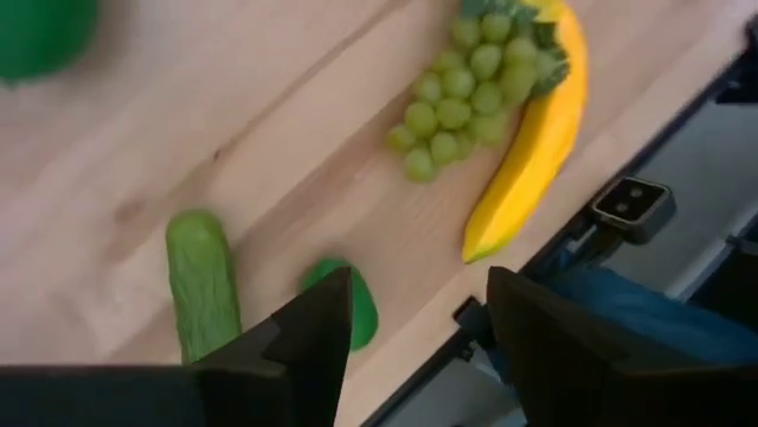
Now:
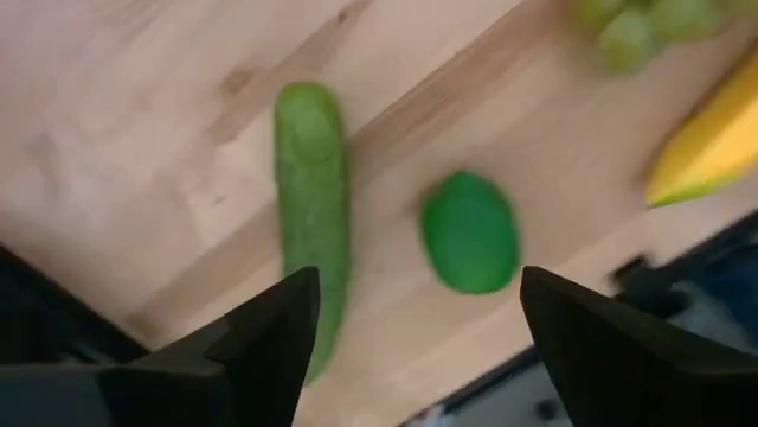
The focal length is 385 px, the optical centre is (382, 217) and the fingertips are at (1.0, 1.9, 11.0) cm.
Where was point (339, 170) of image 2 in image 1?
[226, 273]
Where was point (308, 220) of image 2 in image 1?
[203, 317]
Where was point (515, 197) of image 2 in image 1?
[370, 271]
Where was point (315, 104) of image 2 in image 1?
[200, 227]
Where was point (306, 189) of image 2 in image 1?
[199, 294]
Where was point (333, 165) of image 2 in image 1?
[220, 271]
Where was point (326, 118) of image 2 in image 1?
[211, 235]
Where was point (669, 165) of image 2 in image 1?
[471, 234]
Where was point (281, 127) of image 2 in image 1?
[173, 249]
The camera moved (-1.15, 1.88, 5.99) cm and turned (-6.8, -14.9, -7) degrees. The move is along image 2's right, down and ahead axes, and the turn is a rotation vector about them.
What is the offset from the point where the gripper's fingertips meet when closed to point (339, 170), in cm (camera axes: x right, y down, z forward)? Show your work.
Match in image 1: (226, 273)
Lens distortion: small
Corrected for the turn = (226, 273) rotated by (6.8, 14.9, 7) degrees = (332, 213)
Shift in y = 213 - 170 = 43 px
Pixels from centre = 213 - 217 = -4 px
Depth = (focal length × move down - pixels from centre × move ahead) / shift = (385 × 1.88 - (-4) × 5.99) / 43 = (723.8 - (-23.96)) / 43 = 747.76 / 43 = 17.4 cm
Right of the camera = (x - centre x) × depth / focal length = (339 - 382) × 17.4 / 385 = -1.9 cm
Down from the camera = (y - centre y) × depth / focal length = (170 - 217) × 17.4 / 385 = -2.1 cm
From the fingertips = (right, down, depth) - fingertips = (-1.9, -2.1, 17.4) - (1.0, 1.9, 11.0) = (-2.9, -4.0, 6.4) cm
Between the fingers? no
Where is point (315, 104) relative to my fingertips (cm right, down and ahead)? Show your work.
Match in image 1: (200, 227)
Lens distortion: small
Corrected for the turn = (200, 227) rotated by (6.8, 14.9, 7) degrees = (313, 167)
Shift in y = 167 - 104 = 63 px
Pixels from centre = 167 - 217 = -50 px
Depth = (focal length × move down - pixels from centre × move ahead) / shift = (385 × 1.88 - (-50) × 5.99) / 63 = (723.8 - (-299.5)) / 63 = 1023.3 / 63 = 16.2 cm
Right of the camera = (x - centre x) × depth / focal length = (315 - 382) × 16.2 / 385 = -2.8 cm
Down from the camera = (y - centre y) × depth / focal length = (104 - 217) × 16.2 / 385 = -4.8 cm
From the fingertips = (right, down, depth) - fingertips = (-2.8, -4.8, 16.2) - (1.0, 1.9, 11.0) = (-3.8, -6.7, 5.2) cm
Between the fingers? no
